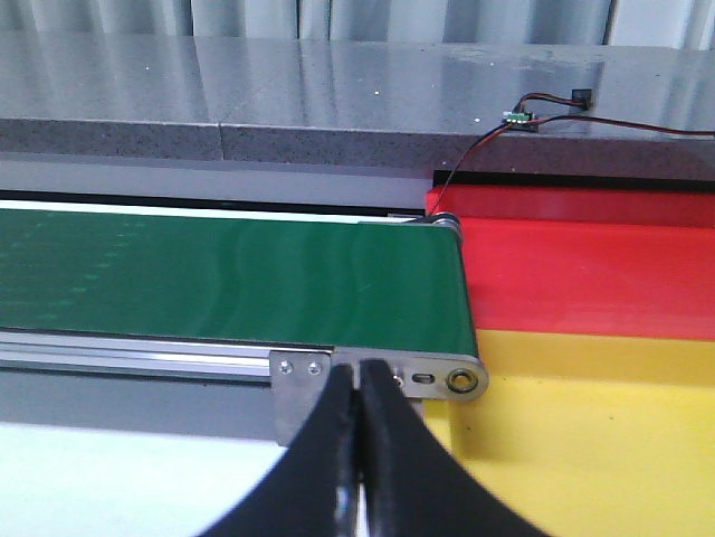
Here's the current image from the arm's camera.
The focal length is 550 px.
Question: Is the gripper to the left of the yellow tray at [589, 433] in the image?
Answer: Yep.

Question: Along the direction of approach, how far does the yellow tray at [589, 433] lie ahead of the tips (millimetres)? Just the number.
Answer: 172

